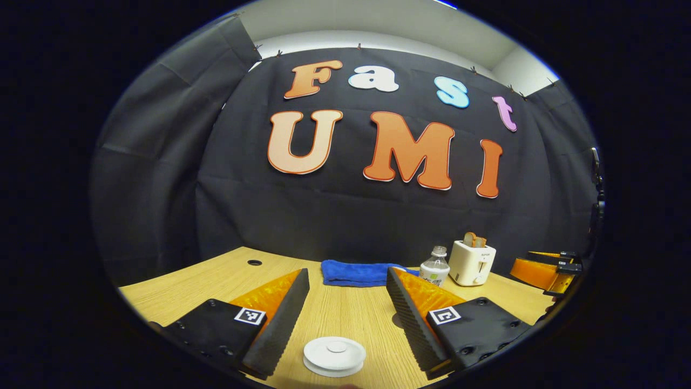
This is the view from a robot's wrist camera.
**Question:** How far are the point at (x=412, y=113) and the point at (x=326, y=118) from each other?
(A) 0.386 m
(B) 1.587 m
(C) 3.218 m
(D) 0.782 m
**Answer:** A

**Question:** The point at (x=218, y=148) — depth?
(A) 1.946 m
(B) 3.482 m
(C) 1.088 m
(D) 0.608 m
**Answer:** D

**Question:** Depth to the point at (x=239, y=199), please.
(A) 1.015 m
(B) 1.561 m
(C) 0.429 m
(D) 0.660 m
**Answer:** D

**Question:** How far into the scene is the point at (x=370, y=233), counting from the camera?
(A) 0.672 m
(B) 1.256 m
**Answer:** A

